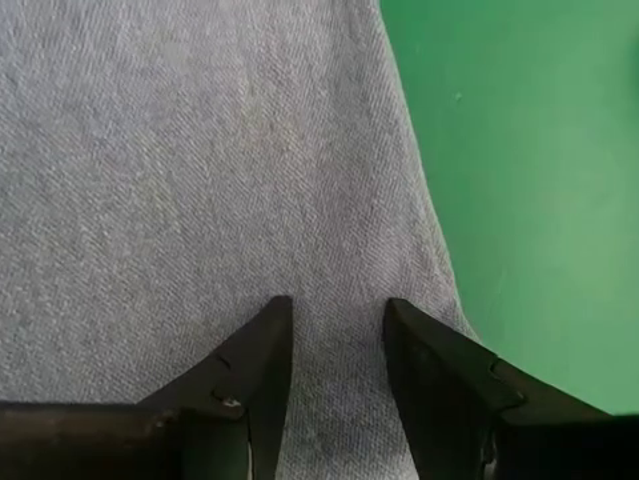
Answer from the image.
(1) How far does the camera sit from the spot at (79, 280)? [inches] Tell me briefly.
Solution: In camera coordinates, the spot at (79, 280) has a depth of 3.8 in.
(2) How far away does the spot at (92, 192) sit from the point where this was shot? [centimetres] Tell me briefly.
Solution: From the lens, the spot at (92, 192) is about 9.9 cm away.
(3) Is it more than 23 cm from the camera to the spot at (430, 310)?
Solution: Nope.
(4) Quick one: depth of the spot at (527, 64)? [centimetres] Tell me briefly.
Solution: The camera sees the spot at (527, 64) at a depth of 13.1 cm.
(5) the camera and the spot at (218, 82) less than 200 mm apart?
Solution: Yep.
